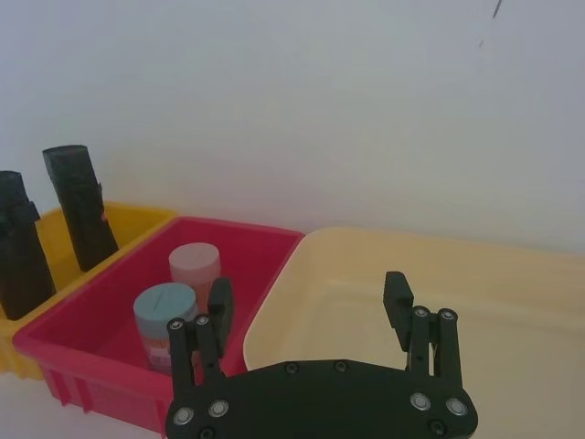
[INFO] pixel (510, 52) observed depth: 33 centimetres.
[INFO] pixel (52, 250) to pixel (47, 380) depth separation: 20 centimetres.
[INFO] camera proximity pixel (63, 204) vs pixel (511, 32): Pixel (511, 32).
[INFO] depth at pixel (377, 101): 39 centimetres.
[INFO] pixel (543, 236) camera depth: 41 centimetres.
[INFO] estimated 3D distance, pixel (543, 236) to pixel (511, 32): 22 centimetres.
